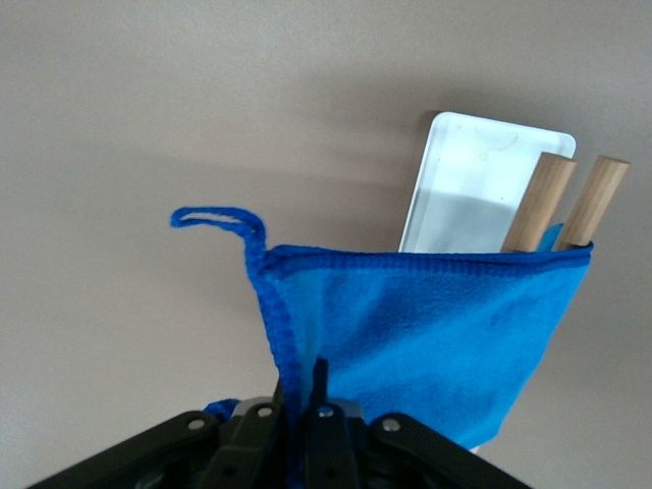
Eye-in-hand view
Question: What depth would a depth sensor at the camera report for the rods at column 550, row 195? [mm]
Answer: 179 millimeters

Question: The towel at column 428, row 326 and the spot at pixel column 636, row 175: which of them is farther from the lens?
Answer: the spot at pixel column 636, row 175

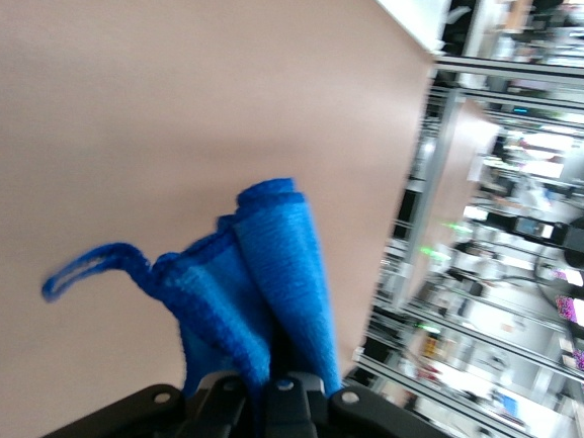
Question: What depth would a depth sensor at the camera report for the towel at column 268, row 269? [mm]
Answer: 127 millimeters

Question: The spot at pixel column 145, row 175 and the spot at pixel column 265, row 125: which of them is farther from the lens?
Answer: the spot at pixel column 265, row 125

